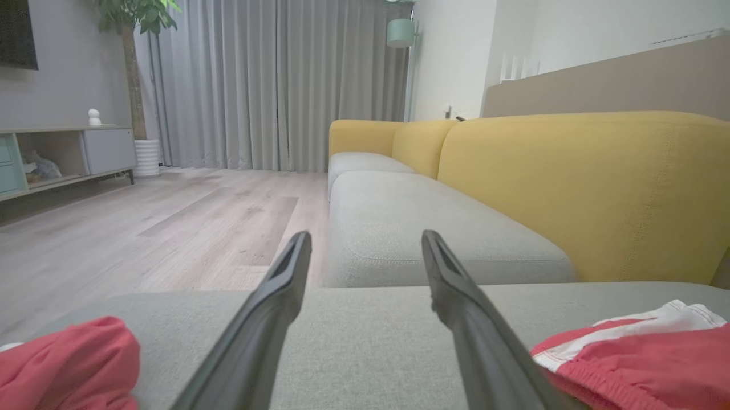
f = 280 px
Query: What depth would a depth sensor at the camera report for the low cabinet at (56, 154)?
Result: Looks like 180 centimeters.
Query: Is the gap between the camera and the spot at pixel (265, 225) smaller than 200 centimeters? Write 1 for yes and 0 for no.
Result: 1
Query: Q: distance between the low cabinet at (56, 154) and the garment at (638, 364)?
Result: Estimated: 288 centimeters.
Query: Tell me how far into the scene the garment at (638, 364) sits, measured from the camera.
Result: That's 20 centimeters.
Query: Depth reading at the spot at pixel (424, 78)?
Result: About 280 centimeters from the camera.
Query: Of the spot at pixel (513, 265) and the spot at pixel (608, 54), which has the smaller depth?
Result: It's the spot at pixel (513, 265).
Query: Estimate the camera's range to the spot at pixel (511, 123).
Result: 103 centimeters from the camera.
